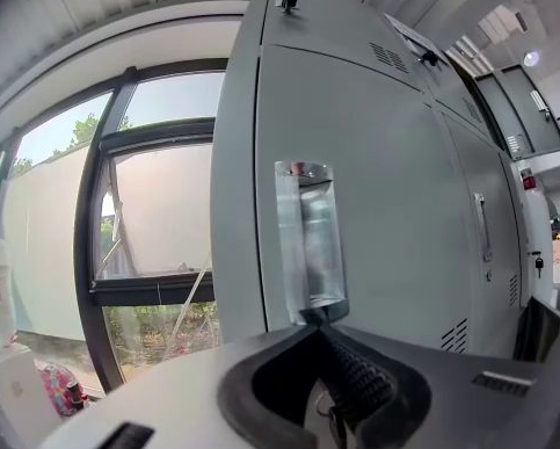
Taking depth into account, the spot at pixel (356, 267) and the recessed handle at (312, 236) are 47 millimetres apart.
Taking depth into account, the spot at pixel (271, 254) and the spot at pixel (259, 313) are 47 millimetres apart.
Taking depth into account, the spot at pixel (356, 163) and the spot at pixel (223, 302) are 166 millimetres apart.
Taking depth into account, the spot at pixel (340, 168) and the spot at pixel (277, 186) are 58 millimetres apart.
